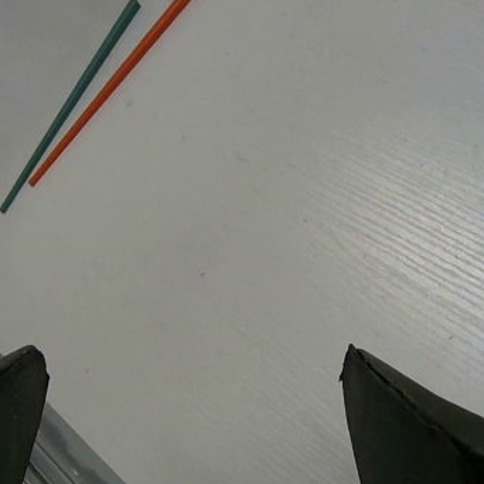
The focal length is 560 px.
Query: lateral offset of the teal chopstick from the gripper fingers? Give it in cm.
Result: left 5.8
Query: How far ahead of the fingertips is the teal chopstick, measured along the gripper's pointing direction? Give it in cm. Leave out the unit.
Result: 34.4
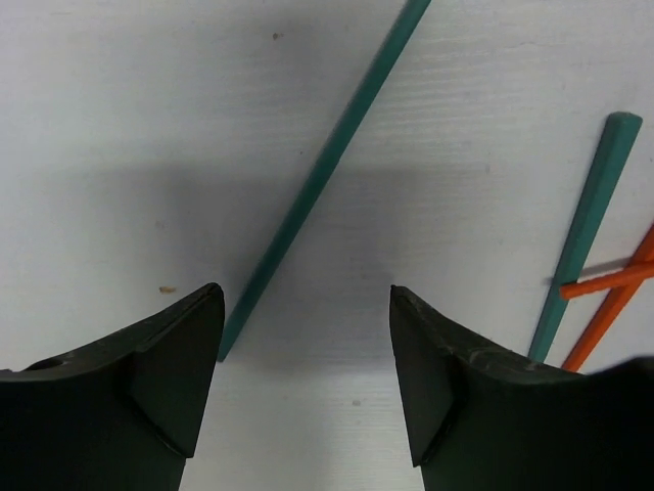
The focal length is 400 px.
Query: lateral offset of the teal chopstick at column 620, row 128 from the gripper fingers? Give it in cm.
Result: right 9.5
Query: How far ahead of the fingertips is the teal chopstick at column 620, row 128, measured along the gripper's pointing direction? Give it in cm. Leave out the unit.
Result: 2.2
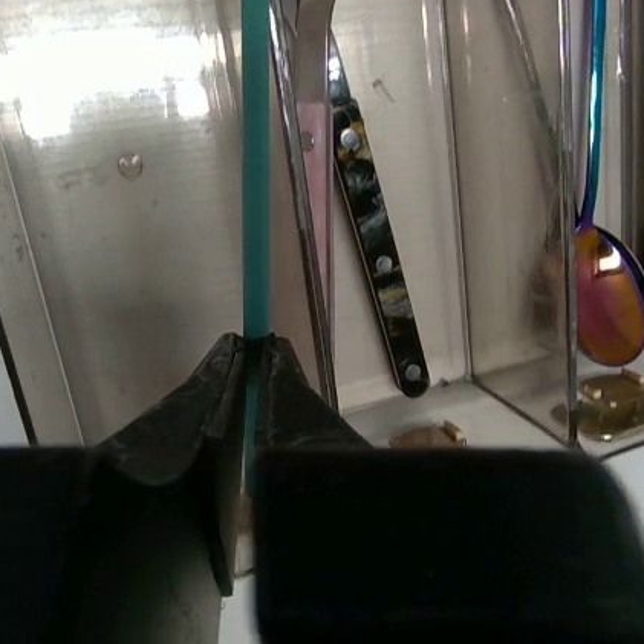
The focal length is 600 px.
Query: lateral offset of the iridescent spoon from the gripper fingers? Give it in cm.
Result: right 13.4
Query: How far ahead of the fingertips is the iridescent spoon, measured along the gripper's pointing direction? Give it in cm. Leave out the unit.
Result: 6.6
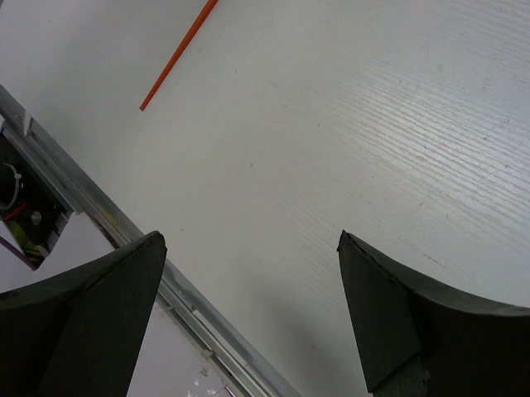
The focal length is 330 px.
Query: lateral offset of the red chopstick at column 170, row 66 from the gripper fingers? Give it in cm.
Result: left 10.2
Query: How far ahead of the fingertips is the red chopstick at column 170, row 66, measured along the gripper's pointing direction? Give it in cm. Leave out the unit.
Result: 26.4
